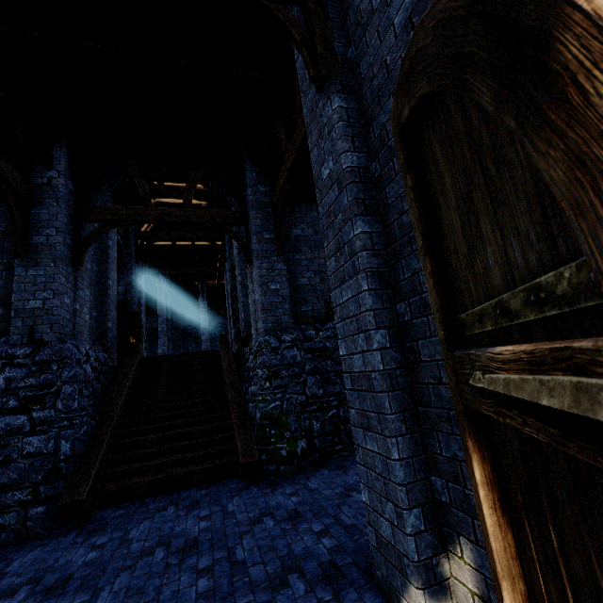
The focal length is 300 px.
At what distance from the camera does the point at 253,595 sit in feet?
10.1

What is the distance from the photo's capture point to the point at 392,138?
2.82 m

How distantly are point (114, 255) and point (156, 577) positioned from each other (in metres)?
10.6

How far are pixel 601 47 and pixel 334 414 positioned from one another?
7.69m

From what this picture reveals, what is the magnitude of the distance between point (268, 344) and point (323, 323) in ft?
6.01

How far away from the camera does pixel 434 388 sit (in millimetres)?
2484

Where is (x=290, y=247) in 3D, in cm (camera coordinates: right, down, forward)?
(-32, -160, 891)

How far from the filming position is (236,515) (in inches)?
192

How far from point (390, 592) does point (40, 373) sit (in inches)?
274

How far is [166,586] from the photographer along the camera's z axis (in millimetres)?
3385

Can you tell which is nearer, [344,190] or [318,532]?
[344,190]

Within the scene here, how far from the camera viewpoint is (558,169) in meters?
0.49

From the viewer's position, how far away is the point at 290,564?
347cm

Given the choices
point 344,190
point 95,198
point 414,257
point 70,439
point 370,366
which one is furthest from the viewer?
point 95,198

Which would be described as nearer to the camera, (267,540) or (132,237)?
(267,540)

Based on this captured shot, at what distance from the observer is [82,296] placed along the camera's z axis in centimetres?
795

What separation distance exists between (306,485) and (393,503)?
3629 mm

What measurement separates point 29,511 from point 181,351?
25.3 meters

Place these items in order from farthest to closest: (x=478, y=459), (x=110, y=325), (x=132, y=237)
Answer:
1. (x=132, y=237)
2. (x=110, y=325)
3. (x=478, y=459)

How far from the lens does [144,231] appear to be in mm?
15453

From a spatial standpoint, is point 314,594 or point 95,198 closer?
point 314,594

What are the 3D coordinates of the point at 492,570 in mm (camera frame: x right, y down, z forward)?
(801, 1129, 1266)

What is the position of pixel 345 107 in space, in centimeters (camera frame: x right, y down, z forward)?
(48, -213, 331)
